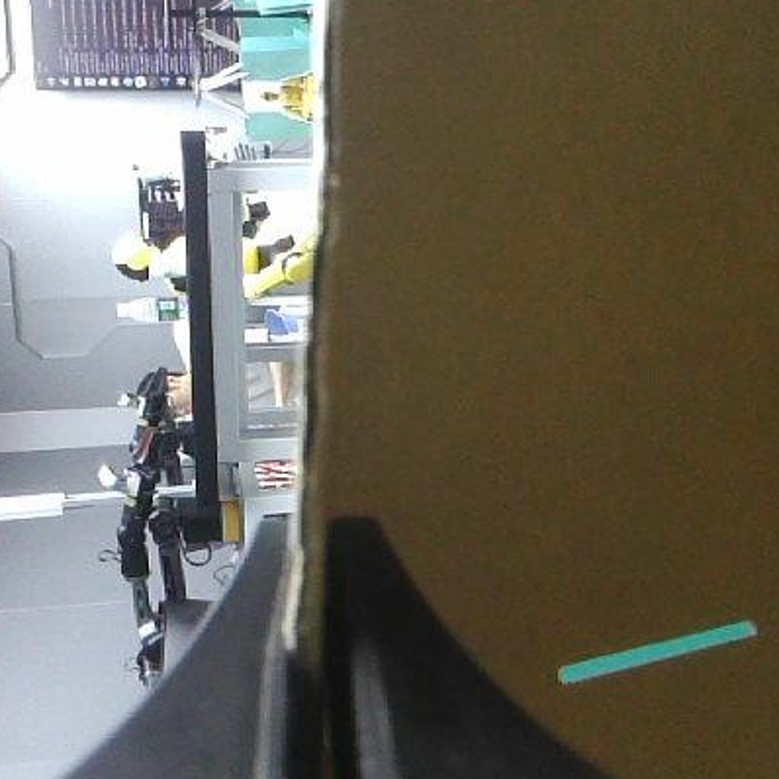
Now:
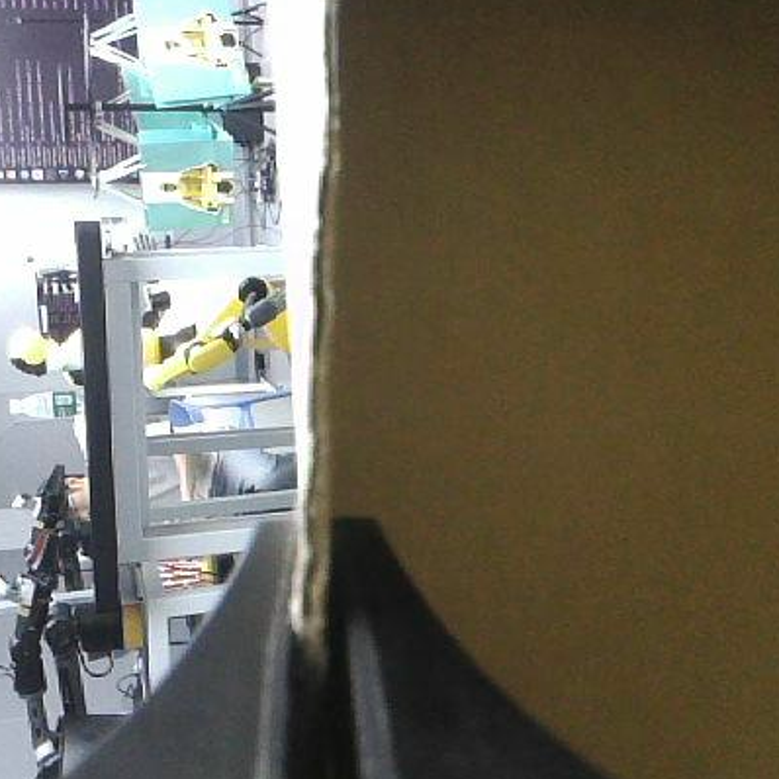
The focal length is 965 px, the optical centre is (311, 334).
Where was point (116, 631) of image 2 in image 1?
[214, 524]
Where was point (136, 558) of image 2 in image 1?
[233, 458]
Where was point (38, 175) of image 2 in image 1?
[141, 82]
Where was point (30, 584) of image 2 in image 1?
[136, 477]
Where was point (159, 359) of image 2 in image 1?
[256, 268]
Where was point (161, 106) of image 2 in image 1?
[264, 12]
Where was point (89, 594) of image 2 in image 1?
[189, 489]
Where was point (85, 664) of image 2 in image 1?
[185, 554]
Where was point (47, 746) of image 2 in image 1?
[150, 626]
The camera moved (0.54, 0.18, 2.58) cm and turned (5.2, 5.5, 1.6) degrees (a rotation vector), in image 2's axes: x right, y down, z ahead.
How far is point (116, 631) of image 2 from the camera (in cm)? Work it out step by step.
In image 1: (214, 524)
Lens distortion: small
Without the rotation = (214, 524) rotated by (-5.2, -5.5, -1.6) degrees = (123, 624)
Disparity in x = 123 − 116 = 7 px, too small to triangulate
Estimated depth ≈ 180.1 cm
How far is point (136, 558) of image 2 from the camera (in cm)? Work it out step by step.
In image 1: (233, 458)
Lens distortion: small
Without the rotation = (233, 458) rotated by (-5.2, -5.5, -1.6) degrees = (142, 554)
Disparity in x = 142 − 136 = 6 px, too small to triangulate
Estimated depth ≈ 179.8 cm
